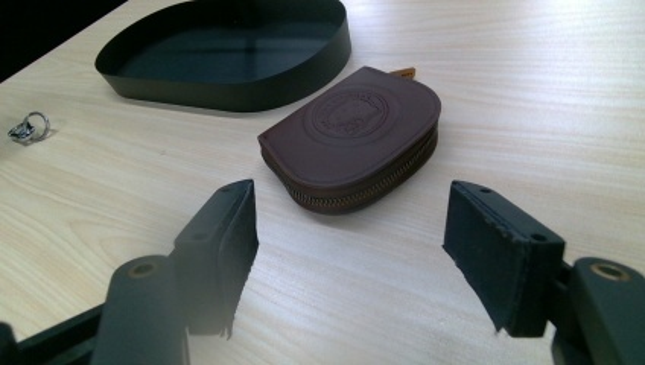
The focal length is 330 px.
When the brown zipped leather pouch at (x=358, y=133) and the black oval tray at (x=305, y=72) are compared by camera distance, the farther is the black oval tray.
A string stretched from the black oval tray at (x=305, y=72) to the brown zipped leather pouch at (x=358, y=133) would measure 9 centimeters.
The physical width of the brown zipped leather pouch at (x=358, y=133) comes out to 11 centimeters.
